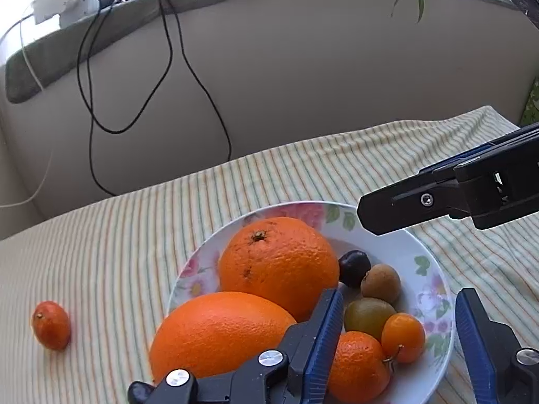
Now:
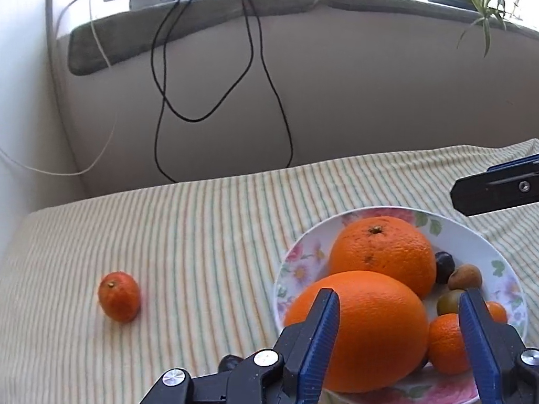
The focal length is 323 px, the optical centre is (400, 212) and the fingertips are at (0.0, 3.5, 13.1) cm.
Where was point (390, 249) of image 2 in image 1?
[270, 259]
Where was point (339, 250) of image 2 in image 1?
[224, 262]
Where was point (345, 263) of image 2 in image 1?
[225, 278]
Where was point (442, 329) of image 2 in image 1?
[340, 351]
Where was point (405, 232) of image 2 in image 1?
[292, 235]
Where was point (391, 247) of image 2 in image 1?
[270, 257]
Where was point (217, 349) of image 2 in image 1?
[131, 372]
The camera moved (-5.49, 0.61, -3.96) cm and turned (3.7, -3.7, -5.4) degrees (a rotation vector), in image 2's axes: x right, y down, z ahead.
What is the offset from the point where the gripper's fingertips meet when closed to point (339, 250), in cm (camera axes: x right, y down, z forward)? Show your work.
In image 1: (224, 262)
Lens distortion: too large to triangulate
Estimated depth ≈ 21.0 cm
Right of the camera = (x − centre x) × depth / focal length = (339 − 400) × 21.0 / 323 = -4.0 cm
Down from the camera = (y − centre y) × depth / focal length = (250 − 212) × 21.0 / 323 = 2.5 cm
From the fingertips = (right, down, depth) − fingertips = (-4.0, 2.5, 21.0) − (0.0, 3.5, 13.1) = (-4.0, -1.0, 7.9) cm
Between the fingers? no
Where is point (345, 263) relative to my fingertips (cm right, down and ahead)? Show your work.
In image 1: (225, 278)
Lens distortion: too large to triangulate
Estimated depth ≈ 20.3 cm
Right of the camera = (x − centre x) × depth / focal length = (345 − 400) × 20.3 / 323 = -3.5 cm
Down from the camera = (y − centre y) × depth / focal length = (263 − 212) × 20.3 / 323 = 3.2 cm
From the fingertips = (right, down, depth) − fingertips = (-3.5, 3.2, 20.3) − (0.0, 3.5, 13.1) = (-3.5, -0.3, 7.2) cm
Between the fingers? no
